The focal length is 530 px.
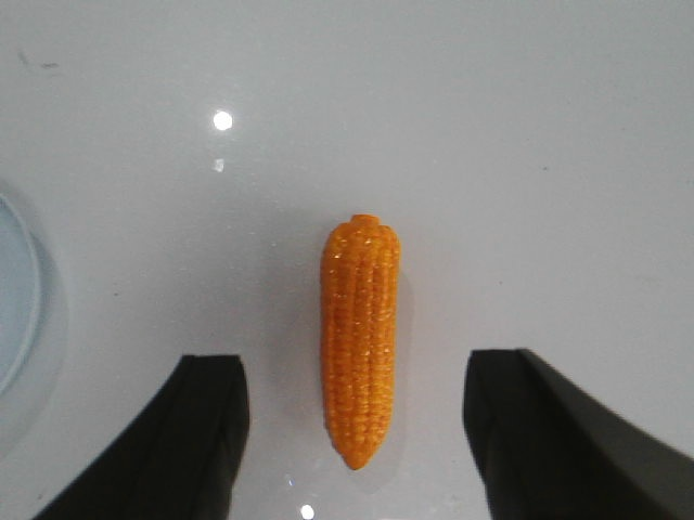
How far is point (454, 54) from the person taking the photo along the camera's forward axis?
1.230 ft

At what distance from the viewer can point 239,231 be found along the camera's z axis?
341 mm

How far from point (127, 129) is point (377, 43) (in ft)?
0.594

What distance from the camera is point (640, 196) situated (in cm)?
34.9

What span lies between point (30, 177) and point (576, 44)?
37.9cm

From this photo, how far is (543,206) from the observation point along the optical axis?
34.7cm

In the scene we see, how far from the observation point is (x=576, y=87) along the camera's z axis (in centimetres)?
36.9

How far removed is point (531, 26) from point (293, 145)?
0.191 metres

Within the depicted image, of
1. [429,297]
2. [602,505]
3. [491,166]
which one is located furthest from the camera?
[491,166]

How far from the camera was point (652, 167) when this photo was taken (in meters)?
0.354

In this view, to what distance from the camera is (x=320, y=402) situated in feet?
1.031

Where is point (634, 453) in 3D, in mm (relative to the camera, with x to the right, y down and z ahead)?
(41, 29, 75)

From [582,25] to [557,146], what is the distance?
98 mm

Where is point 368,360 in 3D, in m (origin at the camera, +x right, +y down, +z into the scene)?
(0.013, 0.060, 0.282)

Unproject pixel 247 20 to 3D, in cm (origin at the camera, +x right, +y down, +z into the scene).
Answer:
(-6.8, -16.1, 38.2)

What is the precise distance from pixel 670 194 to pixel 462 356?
0.575 feet

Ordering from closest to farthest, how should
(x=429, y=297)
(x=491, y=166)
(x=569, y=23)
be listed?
(x=429, y=297) → (x=491, y=166) → (x=569, y=23)

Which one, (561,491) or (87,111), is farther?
(87,111)

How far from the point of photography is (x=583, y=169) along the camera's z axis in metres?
0.353

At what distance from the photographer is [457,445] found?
1.014 ft

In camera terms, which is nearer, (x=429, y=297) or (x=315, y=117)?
(x=429, y=297)

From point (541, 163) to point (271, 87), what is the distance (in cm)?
18.9

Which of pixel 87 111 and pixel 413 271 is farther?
pixel 87 111
